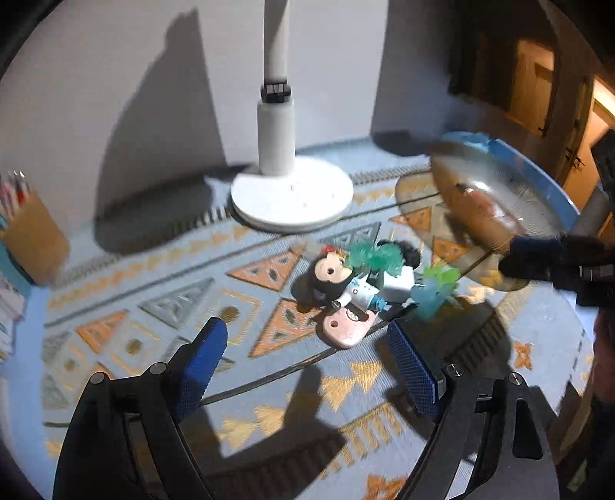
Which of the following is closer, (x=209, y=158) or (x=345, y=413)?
(x=345, y=413)

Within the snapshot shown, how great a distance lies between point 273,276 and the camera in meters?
0.222

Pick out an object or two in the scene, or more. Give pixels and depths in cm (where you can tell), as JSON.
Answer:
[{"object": "brown pencil holder", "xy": [35, 239]}, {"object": "patterned cloth", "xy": [154, 308], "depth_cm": 19.2}, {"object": "white block", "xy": [398, 287], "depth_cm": 18.5}]

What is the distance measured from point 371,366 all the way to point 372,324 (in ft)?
0.124

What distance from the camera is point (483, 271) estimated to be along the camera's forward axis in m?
0.229

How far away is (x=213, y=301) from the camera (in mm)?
201

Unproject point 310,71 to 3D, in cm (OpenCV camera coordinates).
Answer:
(0.9, -27.5, 27.2)

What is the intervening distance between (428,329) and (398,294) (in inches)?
1.81

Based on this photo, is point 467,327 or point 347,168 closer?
point 467,327

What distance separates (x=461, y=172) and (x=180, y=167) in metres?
0.485

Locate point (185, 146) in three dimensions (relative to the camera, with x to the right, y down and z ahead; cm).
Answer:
(-17.1, -16.0, 28.3)

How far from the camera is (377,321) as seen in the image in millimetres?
193

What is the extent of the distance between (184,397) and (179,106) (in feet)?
1.081

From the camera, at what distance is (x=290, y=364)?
168mm

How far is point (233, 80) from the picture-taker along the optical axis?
0.796 ft

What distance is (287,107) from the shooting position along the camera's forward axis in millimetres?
236

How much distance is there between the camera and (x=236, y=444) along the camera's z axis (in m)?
0.123

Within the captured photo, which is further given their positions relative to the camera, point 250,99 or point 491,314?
point 250,99
